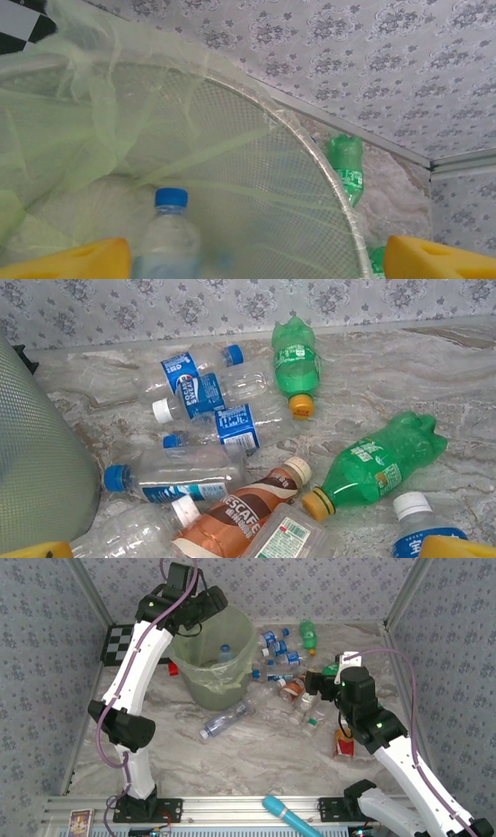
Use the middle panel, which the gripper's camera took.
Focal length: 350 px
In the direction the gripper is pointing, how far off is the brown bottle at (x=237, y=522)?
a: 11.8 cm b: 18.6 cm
b
